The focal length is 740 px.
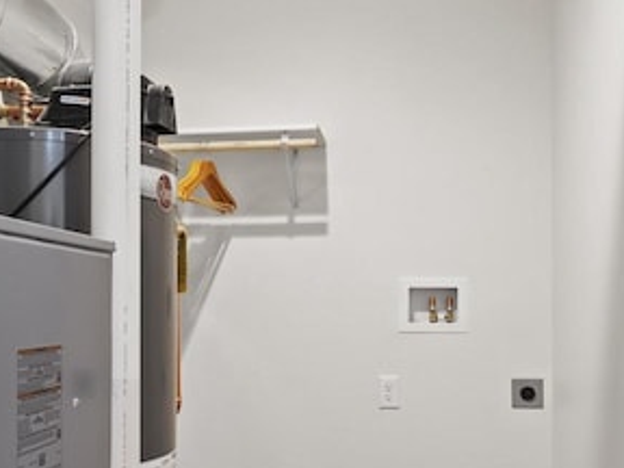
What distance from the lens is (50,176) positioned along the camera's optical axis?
1.35 metres

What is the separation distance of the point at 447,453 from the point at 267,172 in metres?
1.35

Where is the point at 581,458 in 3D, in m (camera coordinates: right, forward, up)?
(0.88, 2.40, -0.74)

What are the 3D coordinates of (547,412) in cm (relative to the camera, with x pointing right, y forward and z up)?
(92, 289, -71)

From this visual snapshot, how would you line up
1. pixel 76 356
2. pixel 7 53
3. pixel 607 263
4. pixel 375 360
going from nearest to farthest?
pixel 76 356 → pixel 7 53 → pixel 607 263 → pixel 375 360

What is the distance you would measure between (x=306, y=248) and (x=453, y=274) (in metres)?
0.60

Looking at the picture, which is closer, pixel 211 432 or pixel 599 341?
pixel 599 341

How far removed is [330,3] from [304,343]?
1.38m

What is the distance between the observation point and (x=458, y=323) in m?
2.95

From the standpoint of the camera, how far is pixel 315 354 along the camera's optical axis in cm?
301

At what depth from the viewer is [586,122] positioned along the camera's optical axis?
245cm

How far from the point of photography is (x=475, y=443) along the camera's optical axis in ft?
9.51

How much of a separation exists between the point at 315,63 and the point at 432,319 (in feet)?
3.75

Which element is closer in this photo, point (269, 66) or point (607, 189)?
point (607, 189)

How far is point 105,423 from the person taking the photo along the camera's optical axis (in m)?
1.21

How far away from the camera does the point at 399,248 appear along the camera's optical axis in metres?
3.01

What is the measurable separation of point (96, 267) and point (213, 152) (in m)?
1.94

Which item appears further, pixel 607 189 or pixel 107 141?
pixel 607 189

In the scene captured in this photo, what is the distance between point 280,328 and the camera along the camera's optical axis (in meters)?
3.04

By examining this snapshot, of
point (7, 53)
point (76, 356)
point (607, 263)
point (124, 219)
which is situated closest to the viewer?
point (76, 356)

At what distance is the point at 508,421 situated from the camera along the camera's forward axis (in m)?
2.90

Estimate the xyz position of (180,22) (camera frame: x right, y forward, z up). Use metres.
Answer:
(-0.55, 3.22, 0.88)

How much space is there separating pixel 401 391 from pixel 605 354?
980 millimetres
